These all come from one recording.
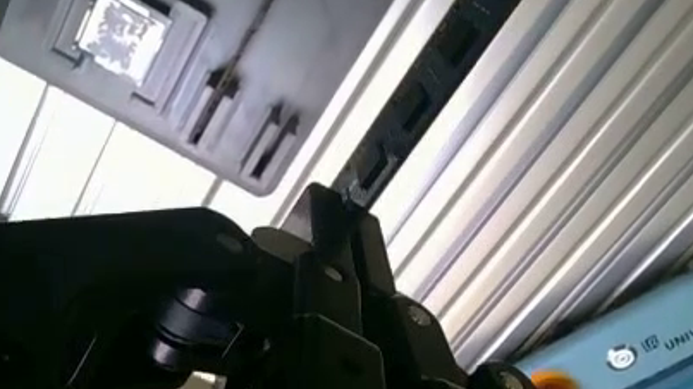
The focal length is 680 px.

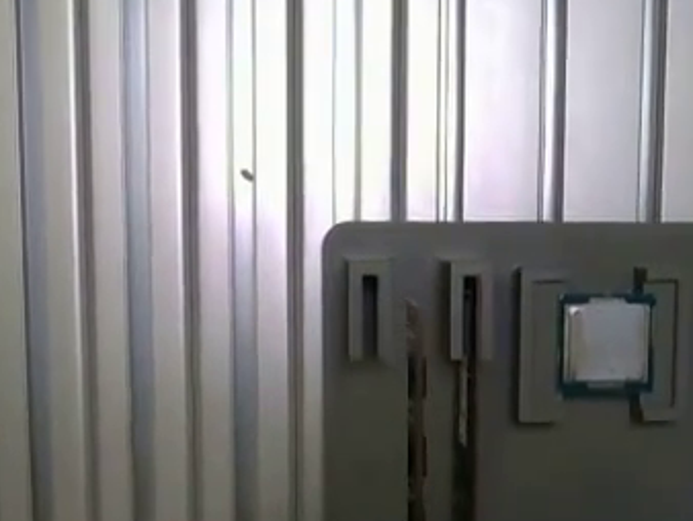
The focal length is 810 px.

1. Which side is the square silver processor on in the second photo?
Right.
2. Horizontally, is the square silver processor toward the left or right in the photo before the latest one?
Left.
